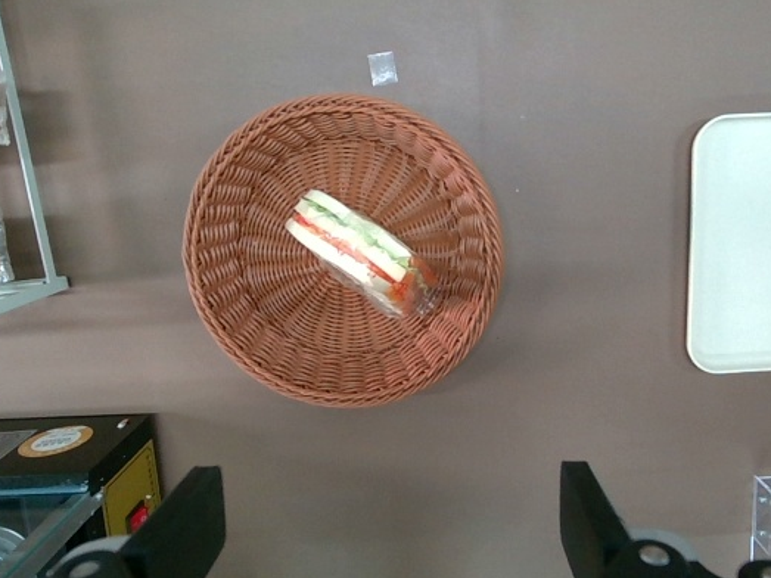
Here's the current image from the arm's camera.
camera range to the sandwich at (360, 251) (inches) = 18.8
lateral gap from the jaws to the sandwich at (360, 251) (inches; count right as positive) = -1.8
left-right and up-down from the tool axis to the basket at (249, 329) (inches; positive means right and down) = (-6.5, 3.2)
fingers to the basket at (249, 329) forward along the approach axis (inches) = 15.5
